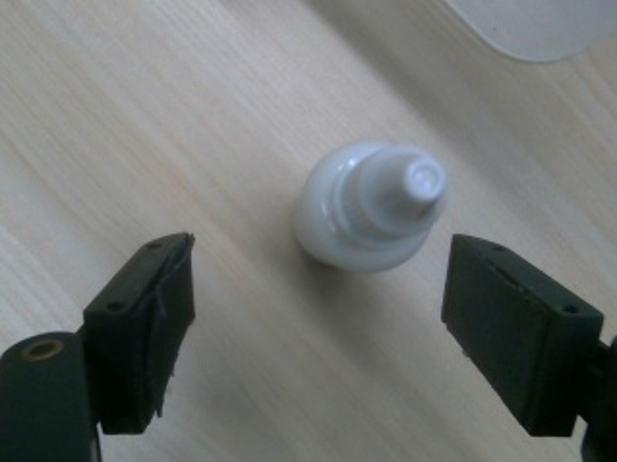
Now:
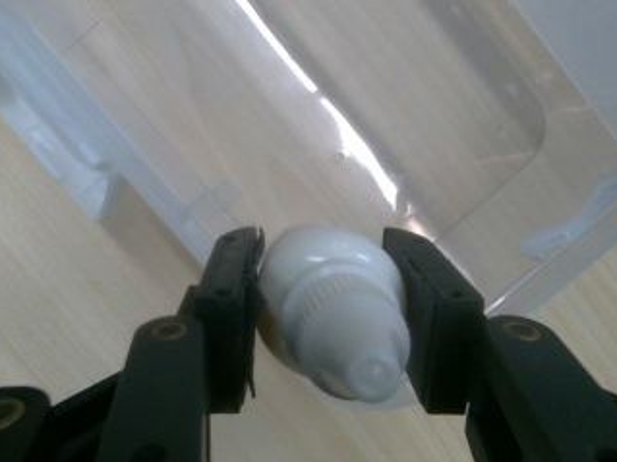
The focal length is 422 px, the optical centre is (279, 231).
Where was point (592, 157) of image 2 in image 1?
out of view
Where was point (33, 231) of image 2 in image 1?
out of view
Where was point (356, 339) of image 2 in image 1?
moved
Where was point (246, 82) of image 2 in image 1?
out of view
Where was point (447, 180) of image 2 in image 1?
out of view
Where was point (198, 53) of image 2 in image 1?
out of view
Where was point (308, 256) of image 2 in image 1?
moved
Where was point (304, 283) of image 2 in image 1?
moved
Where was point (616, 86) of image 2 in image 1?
out of view
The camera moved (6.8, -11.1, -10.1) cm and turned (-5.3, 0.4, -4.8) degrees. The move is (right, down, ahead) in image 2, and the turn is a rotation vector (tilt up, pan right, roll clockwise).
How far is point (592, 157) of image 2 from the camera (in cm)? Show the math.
In image 1: out of view, so can't triangulate
Estimated depth ≈ 24.5 cm
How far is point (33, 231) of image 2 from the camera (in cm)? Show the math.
In image 1: out of view, so can't triangulate
Estimated depth ≈ 23.9 cm
